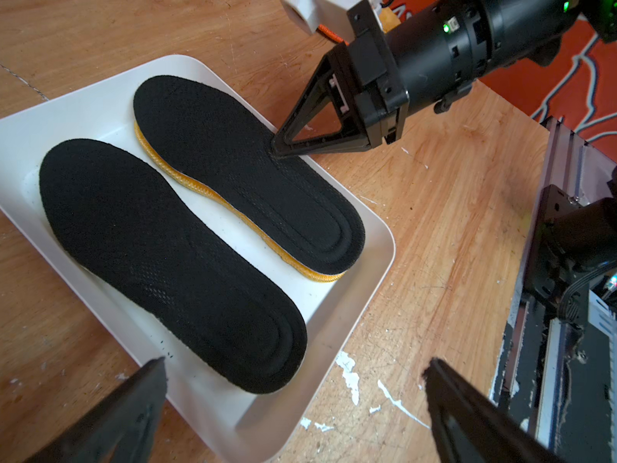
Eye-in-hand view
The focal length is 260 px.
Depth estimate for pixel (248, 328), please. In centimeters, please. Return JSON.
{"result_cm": 17.8}

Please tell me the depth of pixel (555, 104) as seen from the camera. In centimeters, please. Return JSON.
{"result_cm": 51.9}

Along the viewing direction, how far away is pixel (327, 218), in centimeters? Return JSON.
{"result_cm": 23.2}

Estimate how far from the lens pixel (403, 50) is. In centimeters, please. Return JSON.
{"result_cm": 17.0}

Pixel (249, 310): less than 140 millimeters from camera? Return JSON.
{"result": false}

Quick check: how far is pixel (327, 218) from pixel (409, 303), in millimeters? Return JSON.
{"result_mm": 109}

